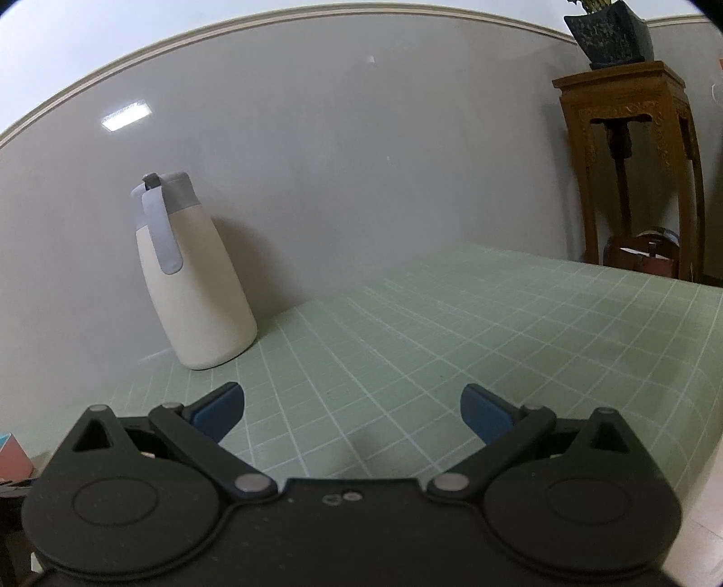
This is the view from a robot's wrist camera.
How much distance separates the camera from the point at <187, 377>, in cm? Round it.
42

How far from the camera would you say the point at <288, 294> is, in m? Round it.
0.56

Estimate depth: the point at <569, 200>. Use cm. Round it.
76

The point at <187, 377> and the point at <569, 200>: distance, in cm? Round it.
98

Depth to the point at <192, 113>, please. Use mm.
442

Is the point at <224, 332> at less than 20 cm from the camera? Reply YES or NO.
NO

